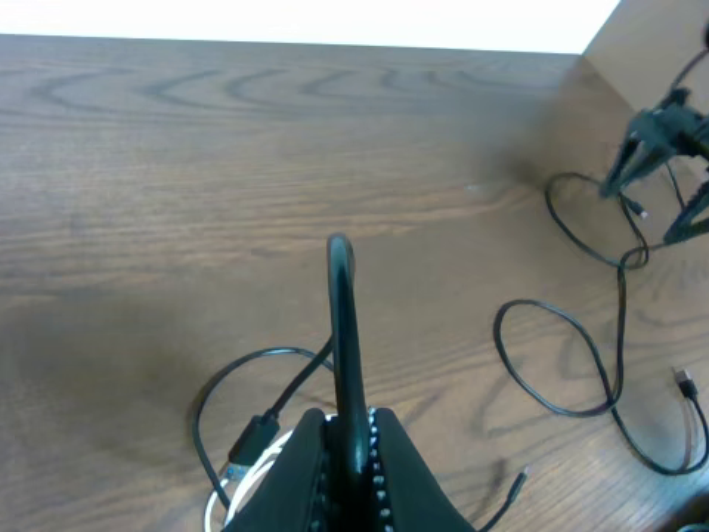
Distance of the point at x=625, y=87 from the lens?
95.0 cm
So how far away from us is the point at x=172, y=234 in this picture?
45.1 cm
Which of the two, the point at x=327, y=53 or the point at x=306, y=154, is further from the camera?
the point at x=327, y=53
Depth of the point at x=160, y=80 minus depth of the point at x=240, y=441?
20.3 cm
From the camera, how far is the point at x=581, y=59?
99.9 cm
